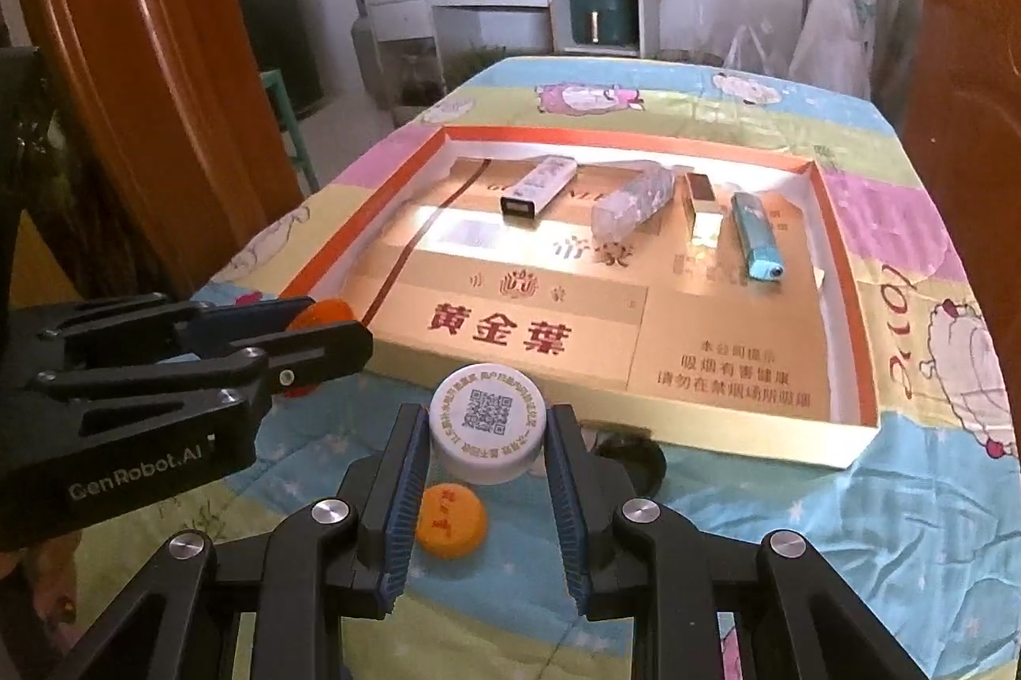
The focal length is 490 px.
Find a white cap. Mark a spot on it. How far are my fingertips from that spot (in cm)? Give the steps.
Where the fingertips would meet: at (494, 426), depth: about 12.9 cm
White cap: at (488, 412), depth: about 11.8 cm
Forward = object depth - fingertip depth = 11.8 - 12.9 = -1.1 cm
Right of the fingertips: about -0.2 cm
Down from the fingertips: about -0.7 cm
Distance = sqrt(forward^2 + right^2 + down^2) = sqrt((-1.1)^2 + (-0.2)^2 + (-0.7)^2) = 1.3 cm
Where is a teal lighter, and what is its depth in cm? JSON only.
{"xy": [764, 262], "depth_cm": 24.0}
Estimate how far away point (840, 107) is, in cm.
44.0
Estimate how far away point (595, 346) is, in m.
0.234
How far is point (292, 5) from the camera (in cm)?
229.2
